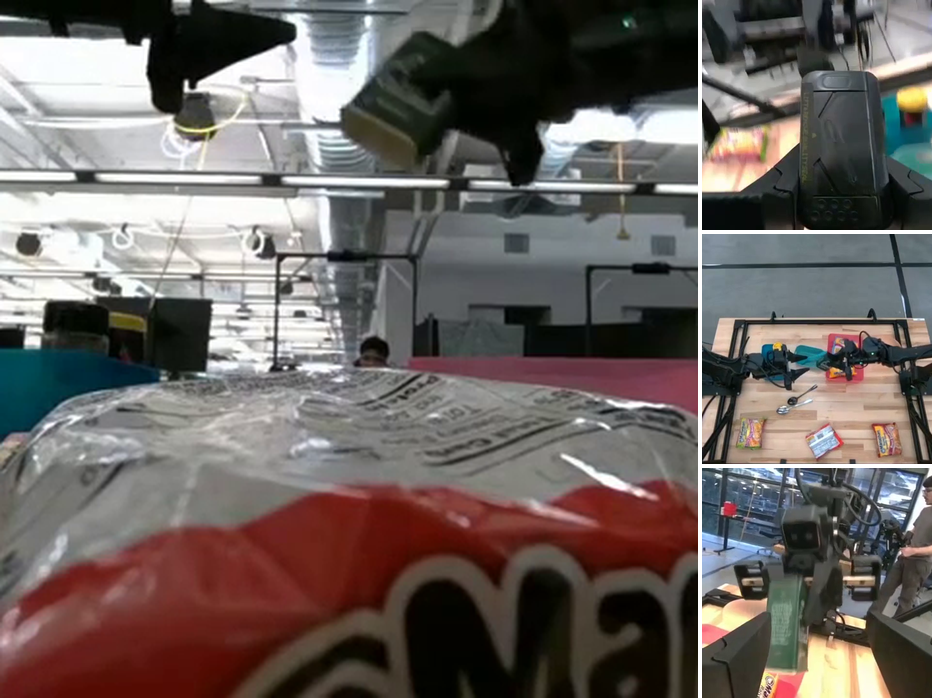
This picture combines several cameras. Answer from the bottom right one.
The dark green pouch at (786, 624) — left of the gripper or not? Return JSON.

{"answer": true}

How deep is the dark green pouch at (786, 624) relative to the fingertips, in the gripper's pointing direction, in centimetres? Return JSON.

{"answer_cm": 5.0}

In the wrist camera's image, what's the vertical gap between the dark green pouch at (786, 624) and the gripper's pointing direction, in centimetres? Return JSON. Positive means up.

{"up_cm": -3.2}

